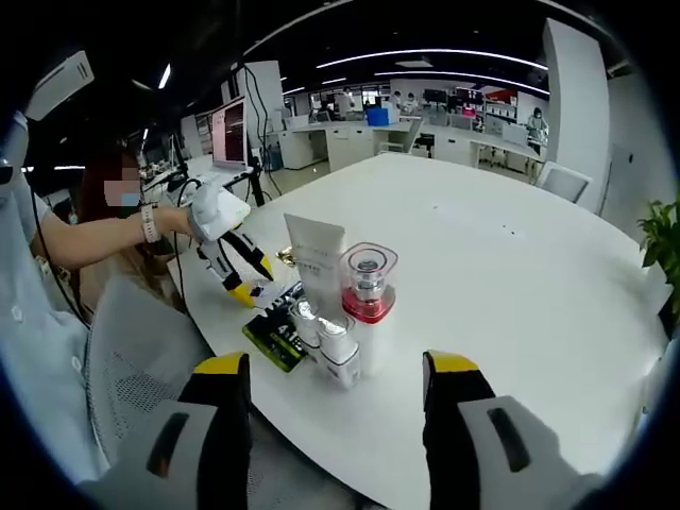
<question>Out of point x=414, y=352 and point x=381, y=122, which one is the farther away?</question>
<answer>point x=381, y=122</answer>
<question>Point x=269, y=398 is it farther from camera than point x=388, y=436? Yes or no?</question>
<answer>yes</answer>
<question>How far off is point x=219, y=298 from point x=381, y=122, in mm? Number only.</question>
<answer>2853</answer>
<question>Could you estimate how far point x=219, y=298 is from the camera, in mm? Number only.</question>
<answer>372</answer>
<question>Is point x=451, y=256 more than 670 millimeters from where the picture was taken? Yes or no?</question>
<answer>no</answer>
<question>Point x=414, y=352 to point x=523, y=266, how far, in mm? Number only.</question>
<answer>308</answer>
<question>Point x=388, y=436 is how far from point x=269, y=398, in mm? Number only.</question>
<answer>145</answer>
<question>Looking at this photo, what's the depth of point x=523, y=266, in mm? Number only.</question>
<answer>339</answer>
